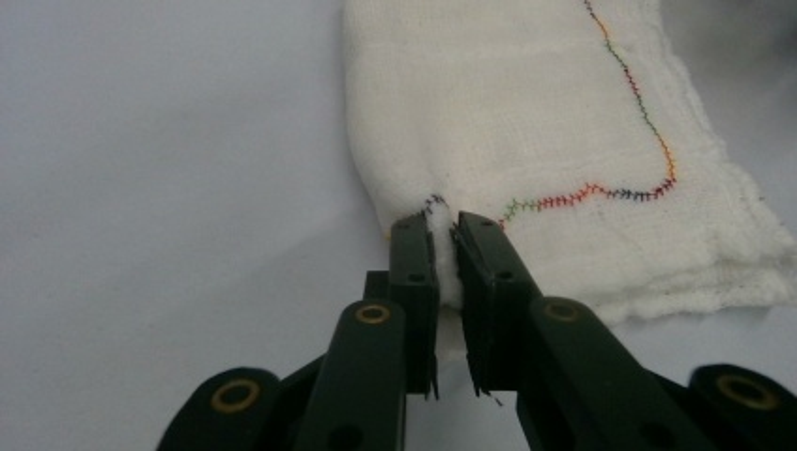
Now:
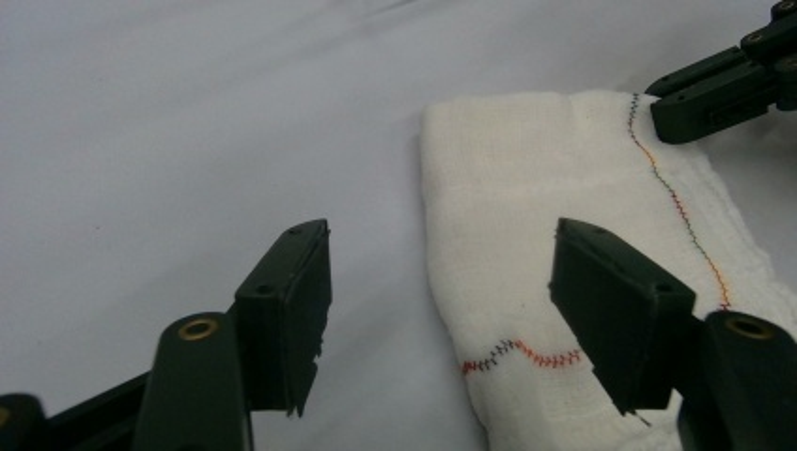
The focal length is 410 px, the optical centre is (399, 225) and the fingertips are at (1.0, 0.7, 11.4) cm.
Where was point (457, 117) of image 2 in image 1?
out of view
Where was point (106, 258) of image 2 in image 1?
out of view
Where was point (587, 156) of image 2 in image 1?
[532, 23]
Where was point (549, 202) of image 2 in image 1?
[484, 68]
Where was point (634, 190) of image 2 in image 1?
[582, 60]
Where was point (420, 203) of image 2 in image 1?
[341, 73]
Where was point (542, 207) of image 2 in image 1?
[475, 73]
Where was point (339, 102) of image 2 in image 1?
out of view
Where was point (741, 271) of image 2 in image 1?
[692, 151]
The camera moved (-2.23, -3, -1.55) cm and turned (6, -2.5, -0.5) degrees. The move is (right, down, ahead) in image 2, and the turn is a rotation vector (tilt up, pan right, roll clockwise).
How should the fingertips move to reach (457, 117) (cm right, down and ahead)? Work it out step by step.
Same point in image 1: out of view, so can't triangulate
Depth ≈ 18.2 cm
Right of the camera = (x - centre x) · depth / focal length = (457 - 399) · 18.2 / 410 = 2.6 cm
Down from the camera = (y - centre y) · depth / focal length = (117 - 225) · 18.2 / 410 = -4.8 cm
From the fingertips = (right, down, depth) - fingertips = (2.6, -4.8, 18.2) - (1.0, 0.7, 11.4) = (1.6, -5.5, 6.8) cm
Between the fingers? no
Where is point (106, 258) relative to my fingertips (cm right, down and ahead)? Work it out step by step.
Same point in image 1: out of view, so can't triangulate
Depth ≈ 14.4 cm
Right of the camera = (x - centre x) · depth / focal length = (106 - 399) · 14.4 / 410 = -10.3 cm
Down from the camera = (y - centre y) · depth / focal length = (258 - 225) · 14.4 / 410 = 1.2 cm
From the fingertips = (right, down, depth) - fingertips = (-10.3, 1.2, 14.4) - (1.0, 0.7, 11.4) = (-11.3, 0.5, 3.0) cm
Between the fingers? no
